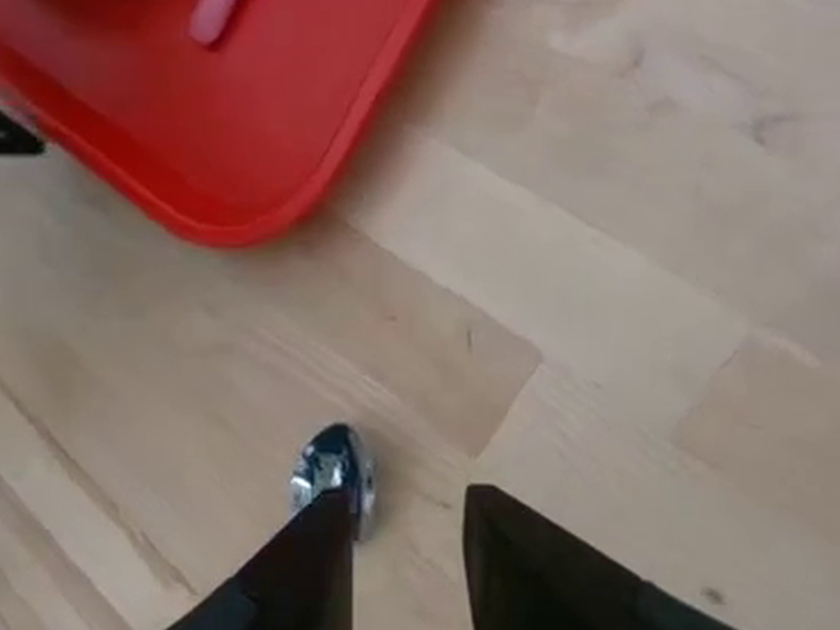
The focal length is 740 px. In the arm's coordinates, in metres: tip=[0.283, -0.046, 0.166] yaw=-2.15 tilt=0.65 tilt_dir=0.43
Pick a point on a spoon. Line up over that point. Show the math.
Spoon: pixel (330, 459)
Going straight down, the gripper lands at: (637, 433)
Error right in the picture ≈ -0.113 m
Error up in the picture ≈ -0.014 m
Picture right, in the arm's axes = (cos(yaw), sin(yaw)) = (cos(-2.15), sin(-2.15)) = (-0.547, -0.837)
Picture up, in the arm's axes = (-sin(yaw), cos(yaw)) = (0.837, -0.547)
Move = error right * picture right + error up * picture up = -0.113 * (-0.547, -0.837) + (-0.014) * (0.837, -0.547) = (0.050, 0.102) m
New position = tip + move = (0.283, -0.046) + (0.050, 0.102) = (0.333, 0.056) m
Length of the move = sqrt(0.050^2 + 0.102^2) = 0.114 m
Lined up before the move (within 0.02 m)? 0.114 >= 0.02, so no
